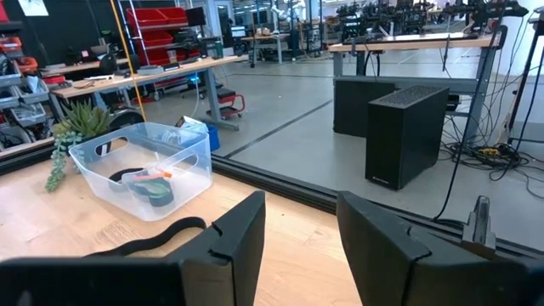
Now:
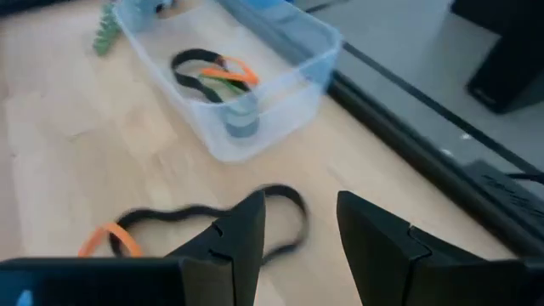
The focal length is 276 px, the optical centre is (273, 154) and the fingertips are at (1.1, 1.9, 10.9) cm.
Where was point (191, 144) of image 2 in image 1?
[127, 219]
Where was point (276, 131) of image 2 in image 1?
[185, 198]
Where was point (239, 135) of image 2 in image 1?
[159, 204]
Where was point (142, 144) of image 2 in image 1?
[89, 229]
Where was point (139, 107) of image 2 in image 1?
[85, 211]
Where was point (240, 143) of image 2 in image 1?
[161, 209]
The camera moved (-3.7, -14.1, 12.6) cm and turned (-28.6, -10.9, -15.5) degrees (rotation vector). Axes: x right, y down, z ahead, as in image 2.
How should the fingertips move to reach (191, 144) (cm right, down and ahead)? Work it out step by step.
In image 1: (127, 219)
Lens distortion: small
Without the rotation = (127, 219) rotated by (28.6, 10.9, 15.5) degrees = (192, 46)
Disparity in y = 46 - 144 = -98 px
Pixels from centre = 46 - 154 = -108 px
Depth = (focal length × move down - pixels from centre × move ahead) / disparity = (276 × (-14.1) - (-108) × 12.6) / (-98) = (-3891.6 - (-1360.8)) / (-98) = -2530.8 / (-98) = 25.8 cm
Right of the camera = (x - centre x) × depth / focal length = (191 - 273) × 25.8 / 276 = -7.7 cm
Down from the camera = (y - centre y) × depth / focal length = (144 - 154) × 25.8 / 276 = -0.9 cm
Offset = (right, down, depth) - fingertips = (-7.7, -0.9, 25.8) - (1.1, 1.9, 10.9) = (-8.8, -2.8, 14.9) cm
Would the fingertips close on that exact spot? no
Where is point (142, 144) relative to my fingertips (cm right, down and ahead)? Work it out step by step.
In image 1: (89, 229)
Lens distortion: small
Without the rotation = (89, 229) rotated by (28.6, 10.9, 15.5) degrees = (159, 47)
Disparity in y = 47 - 144 = -97 px
Pixels from centre = 47 - 154 = -107 px
Depth = (focal length × move down - pixels from centre × move ahead) / disparity = (276 × (-14.1) - (-107) × 12.6) / (-97) = (-3891.6 - (-1348.2)) / (-97) = -2543.4 / (-97) = 26.2 cm
Right of the camera = (x - centre x) × depth / focal length = (142 - 273) × 26.2 / 276 = -12.4 cm
Down from the camera = (y - centre y) × depth / focal length = (144 - 154) × 26.2 / 276 = -0.9 cm
Offset = (right, down, depth) - fingertips = (-12.4, -0.9, 26.2) - (1.1, 1.9, 10.9) = (-13.5, -2.8, 15.3) cm
Would the fingertips close on that exact spot? no
